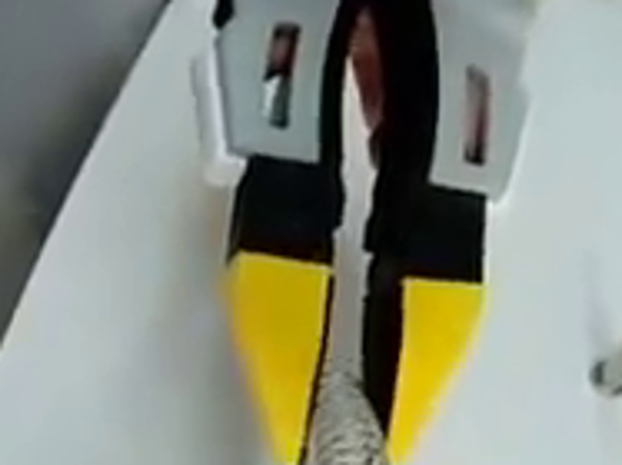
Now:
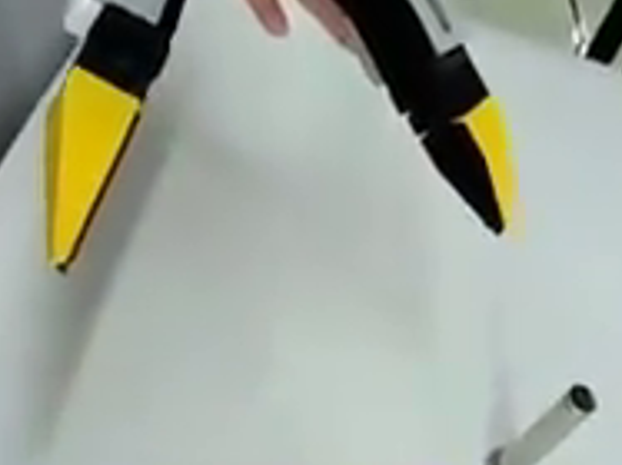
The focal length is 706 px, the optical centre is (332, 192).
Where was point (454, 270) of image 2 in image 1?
[543, 206]
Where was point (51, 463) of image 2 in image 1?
[177, 404]
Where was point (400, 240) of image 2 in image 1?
hidden
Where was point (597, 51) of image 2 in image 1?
out of view
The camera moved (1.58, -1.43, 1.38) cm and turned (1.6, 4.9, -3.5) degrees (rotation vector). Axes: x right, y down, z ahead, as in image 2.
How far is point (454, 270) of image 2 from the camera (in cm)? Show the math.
In image 1: (543, 206)
Lens distortion: too large to triangulate
Depth by eye ≈ 31.9 cm
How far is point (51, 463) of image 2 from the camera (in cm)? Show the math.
In image 1: (177, 404)
Lens distortion: too large to triangulate
Depth by eye ≈ 20.5 cm
